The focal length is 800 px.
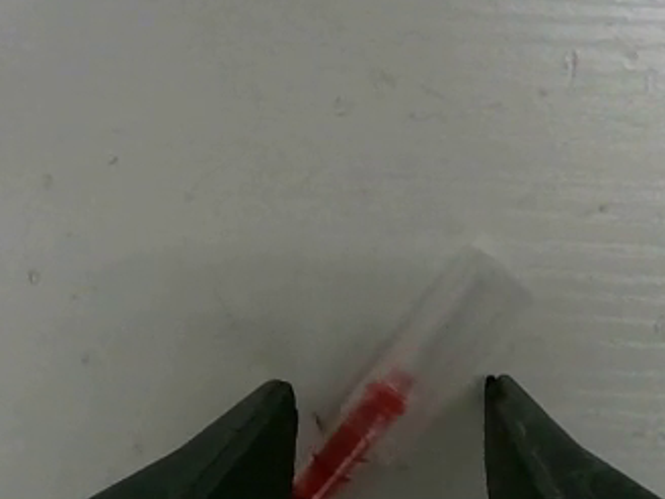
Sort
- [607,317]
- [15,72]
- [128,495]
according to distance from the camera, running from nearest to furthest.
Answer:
1. [128,495]
2. [607,317]
3. [15,72]

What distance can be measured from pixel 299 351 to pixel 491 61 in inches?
2.57

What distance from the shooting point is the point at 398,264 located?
5.92 inches

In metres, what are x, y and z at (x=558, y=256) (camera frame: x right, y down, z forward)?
(0.041, 0.001, 0.143)

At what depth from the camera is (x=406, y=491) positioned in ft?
0.501

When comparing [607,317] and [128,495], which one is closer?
[128,495]

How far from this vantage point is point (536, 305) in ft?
0.475

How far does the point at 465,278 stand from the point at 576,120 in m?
0.035

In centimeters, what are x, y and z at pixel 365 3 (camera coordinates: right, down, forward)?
(0.6, -4.5, 14.8)

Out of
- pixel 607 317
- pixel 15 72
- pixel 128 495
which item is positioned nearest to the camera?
pixel 128 495

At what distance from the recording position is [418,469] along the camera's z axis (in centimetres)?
15.2

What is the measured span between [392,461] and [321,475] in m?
0.015

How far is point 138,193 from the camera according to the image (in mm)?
162

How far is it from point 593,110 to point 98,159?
0.095 metres

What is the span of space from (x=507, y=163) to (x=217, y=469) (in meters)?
0.077

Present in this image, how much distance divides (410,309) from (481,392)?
0.021m

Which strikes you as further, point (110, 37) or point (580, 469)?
point (110, 37)

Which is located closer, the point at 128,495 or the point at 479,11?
the point at 128,495

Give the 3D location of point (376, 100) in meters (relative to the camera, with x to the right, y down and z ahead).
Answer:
(0.008, -0.027, 0.149)

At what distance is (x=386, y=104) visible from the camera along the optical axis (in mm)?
149

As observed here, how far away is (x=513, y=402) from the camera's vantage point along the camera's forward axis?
0.125 m

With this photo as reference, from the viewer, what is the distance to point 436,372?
0.150m

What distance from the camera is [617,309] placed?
14.1cm
